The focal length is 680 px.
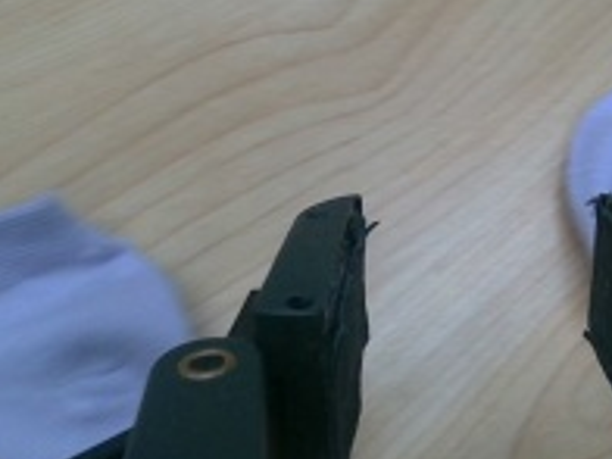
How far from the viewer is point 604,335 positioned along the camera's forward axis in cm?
9.7

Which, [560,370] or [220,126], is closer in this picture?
[560,370]

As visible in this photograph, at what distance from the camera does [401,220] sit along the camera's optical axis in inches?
6.37

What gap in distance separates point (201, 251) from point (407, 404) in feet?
0.191

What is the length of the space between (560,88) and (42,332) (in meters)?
0.139

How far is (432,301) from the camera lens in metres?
0.152

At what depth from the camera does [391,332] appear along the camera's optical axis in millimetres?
150

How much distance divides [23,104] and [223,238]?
2.56 inches

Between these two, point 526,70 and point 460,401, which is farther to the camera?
point 526,70

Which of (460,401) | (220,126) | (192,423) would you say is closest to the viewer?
(192,423)

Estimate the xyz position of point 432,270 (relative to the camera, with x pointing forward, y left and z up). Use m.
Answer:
(0.156, -0.030, -0.009)

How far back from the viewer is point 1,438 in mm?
145

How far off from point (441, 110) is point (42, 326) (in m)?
0.106

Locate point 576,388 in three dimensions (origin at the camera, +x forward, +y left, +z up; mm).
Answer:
(141, -59, -35)

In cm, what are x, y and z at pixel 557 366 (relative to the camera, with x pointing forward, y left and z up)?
(14.3, -5.5, -3.0)

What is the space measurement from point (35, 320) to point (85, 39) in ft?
0.261

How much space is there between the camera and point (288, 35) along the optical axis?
189mm

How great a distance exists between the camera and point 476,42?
0.604ft

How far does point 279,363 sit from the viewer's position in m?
0.076

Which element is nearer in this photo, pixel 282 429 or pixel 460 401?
pixel 282 429

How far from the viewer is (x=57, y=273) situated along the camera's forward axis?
156 mm

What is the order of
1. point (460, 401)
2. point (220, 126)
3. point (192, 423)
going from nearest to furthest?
point (192, 423) < point (460, 401) < point (220, 126)
